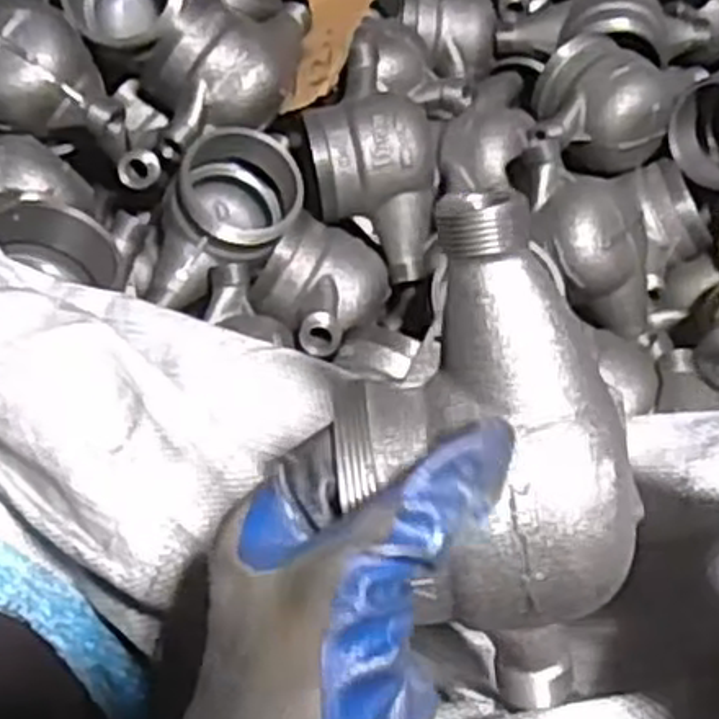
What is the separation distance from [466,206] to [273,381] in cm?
18.5

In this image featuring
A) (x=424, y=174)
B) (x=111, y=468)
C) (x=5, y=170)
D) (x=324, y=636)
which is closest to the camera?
(x=324, y=636)

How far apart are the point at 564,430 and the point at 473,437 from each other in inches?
1.24

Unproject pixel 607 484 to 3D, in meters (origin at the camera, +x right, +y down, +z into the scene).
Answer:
(0.067, 0.034, 0.284)

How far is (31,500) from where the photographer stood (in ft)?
1.413

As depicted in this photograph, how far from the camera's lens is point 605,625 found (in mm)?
402

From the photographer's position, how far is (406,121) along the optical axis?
672mm

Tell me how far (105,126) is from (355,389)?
1.291 ft

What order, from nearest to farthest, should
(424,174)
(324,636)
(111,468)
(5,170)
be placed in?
(324,636) → (111,468) → (5,170) → (424,174)

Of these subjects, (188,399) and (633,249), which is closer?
(188,399)

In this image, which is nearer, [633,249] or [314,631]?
[314,631]

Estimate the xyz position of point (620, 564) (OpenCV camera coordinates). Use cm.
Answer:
(7.4, 5.8, 29.6)

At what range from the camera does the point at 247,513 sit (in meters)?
0.291

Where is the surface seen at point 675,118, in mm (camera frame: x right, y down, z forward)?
(220, -168, 734)

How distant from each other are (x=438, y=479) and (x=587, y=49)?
561 millimetres

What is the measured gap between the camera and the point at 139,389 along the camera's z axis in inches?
17.23

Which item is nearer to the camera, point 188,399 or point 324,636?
point 324,636

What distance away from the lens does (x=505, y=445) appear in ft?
0.889

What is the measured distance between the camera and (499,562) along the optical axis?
283 millimetres

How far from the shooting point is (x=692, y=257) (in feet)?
2.473

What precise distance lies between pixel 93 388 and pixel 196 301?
23.1 centimetres

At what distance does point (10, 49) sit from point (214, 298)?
0.613 ft

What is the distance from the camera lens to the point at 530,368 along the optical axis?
286mm
